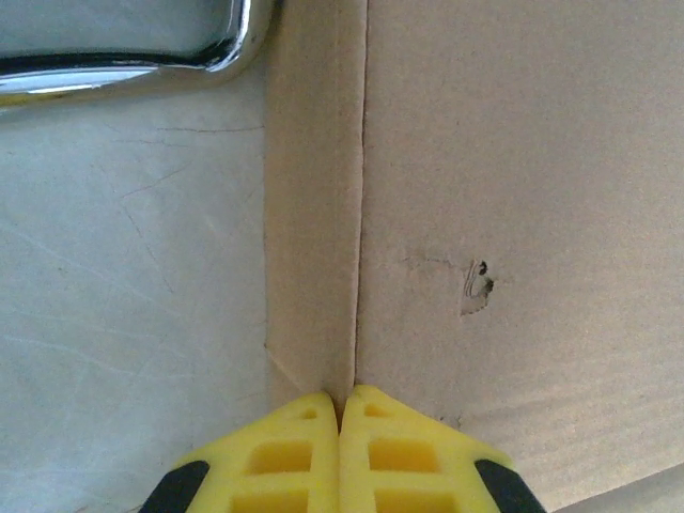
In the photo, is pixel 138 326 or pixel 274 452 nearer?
pixel 274 452

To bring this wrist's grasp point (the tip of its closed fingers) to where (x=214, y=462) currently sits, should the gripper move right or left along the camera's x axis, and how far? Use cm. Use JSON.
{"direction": "left", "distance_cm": 1.9}

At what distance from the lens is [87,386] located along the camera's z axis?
9.6cm

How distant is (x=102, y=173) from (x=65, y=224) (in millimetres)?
14

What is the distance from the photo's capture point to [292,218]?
4.35 inches

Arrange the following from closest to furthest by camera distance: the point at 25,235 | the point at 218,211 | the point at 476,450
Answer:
the point at 476,450 → the point at 25,235 → the point at 218,211

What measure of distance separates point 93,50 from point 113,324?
6.2 cm

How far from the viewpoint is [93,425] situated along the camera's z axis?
3.83 inches

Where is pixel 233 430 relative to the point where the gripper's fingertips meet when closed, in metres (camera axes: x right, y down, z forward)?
(-0.031, 0.015, 0.029)

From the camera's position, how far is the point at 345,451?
0.066 meters

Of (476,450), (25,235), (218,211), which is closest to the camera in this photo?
(476,450)

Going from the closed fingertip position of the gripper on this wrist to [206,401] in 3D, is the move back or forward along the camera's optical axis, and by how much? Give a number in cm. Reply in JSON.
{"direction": "forward", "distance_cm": 2.3}

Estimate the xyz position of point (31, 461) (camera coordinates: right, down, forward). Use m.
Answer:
(-0.066, 0.044, 0.090)

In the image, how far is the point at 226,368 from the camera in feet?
0.392

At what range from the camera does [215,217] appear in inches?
4.51

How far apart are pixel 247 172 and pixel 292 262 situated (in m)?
0.031

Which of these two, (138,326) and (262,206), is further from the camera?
(262,206)

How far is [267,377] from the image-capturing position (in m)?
0.129

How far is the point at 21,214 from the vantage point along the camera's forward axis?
0.283 feet

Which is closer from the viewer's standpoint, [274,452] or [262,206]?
[274,452]

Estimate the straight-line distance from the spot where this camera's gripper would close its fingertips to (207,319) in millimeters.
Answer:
46

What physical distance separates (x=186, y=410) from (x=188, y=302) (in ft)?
0.096

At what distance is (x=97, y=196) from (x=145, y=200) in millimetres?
11

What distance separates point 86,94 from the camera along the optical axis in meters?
0.089

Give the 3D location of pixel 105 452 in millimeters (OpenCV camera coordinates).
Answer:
(-55, 47, 99)

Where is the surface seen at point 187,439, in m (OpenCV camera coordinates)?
(-0.040, 0.049, 0.113)

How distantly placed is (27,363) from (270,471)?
59 millimetres
